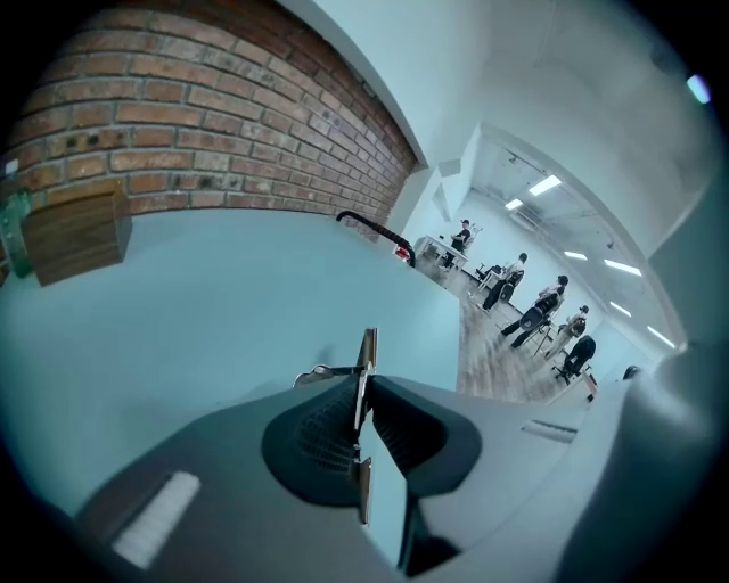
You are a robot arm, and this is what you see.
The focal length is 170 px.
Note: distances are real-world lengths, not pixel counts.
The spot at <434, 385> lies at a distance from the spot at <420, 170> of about 68.1 in.
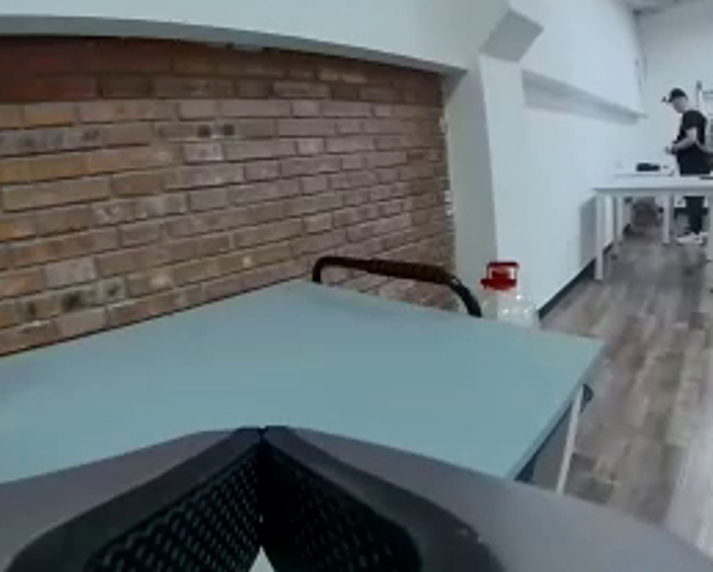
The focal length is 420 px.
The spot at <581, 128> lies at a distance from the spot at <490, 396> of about 136.6 in.
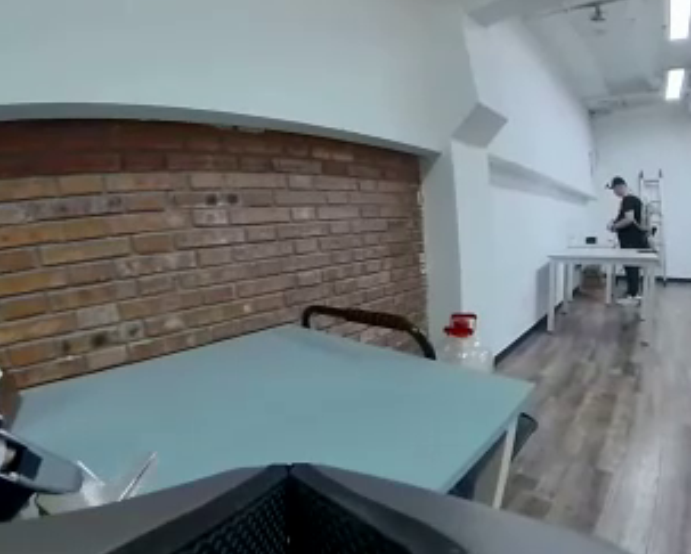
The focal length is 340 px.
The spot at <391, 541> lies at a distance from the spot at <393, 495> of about 0.8 in.
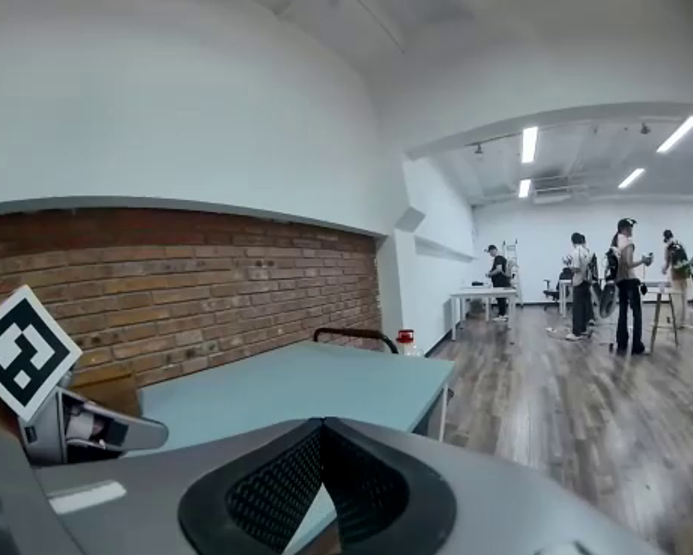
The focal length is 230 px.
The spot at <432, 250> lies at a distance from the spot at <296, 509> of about 136.5 in.
